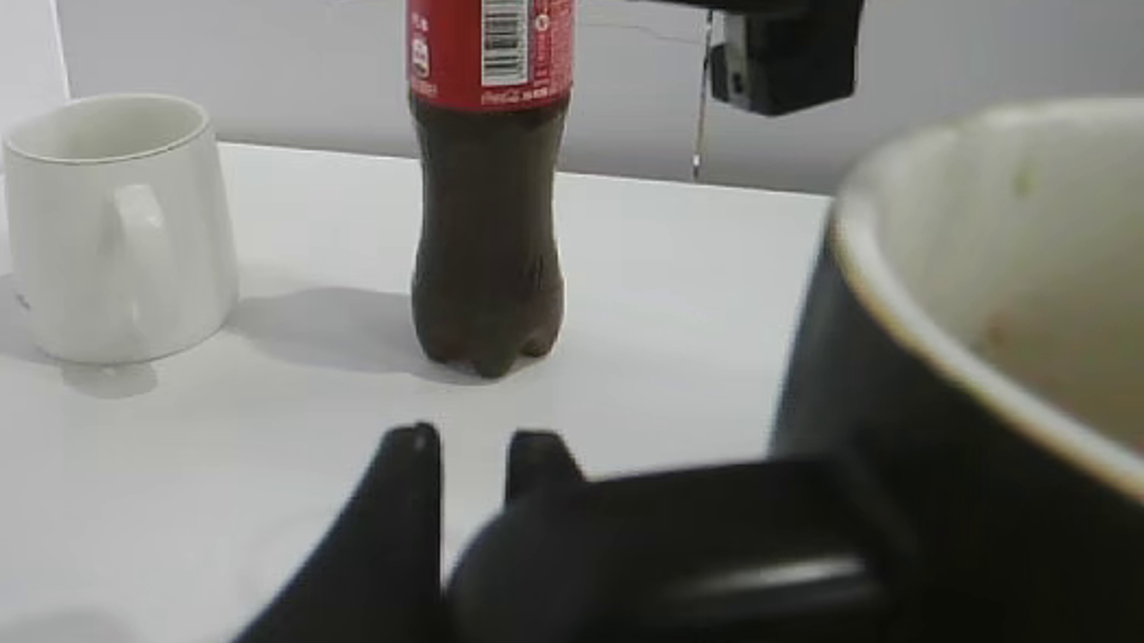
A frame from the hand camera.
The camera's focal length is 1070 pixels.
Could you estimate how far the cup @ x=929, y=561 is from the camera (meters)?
0.067 m
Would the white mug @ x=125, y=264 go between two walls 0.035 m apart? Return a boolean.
False
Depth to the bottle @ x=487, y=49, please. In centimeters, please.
37.8 cm
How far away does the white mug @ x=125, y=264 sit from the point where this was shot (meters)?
0.415 m
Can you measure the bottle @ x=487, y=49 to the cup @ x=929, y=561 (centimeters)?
32.1 cm
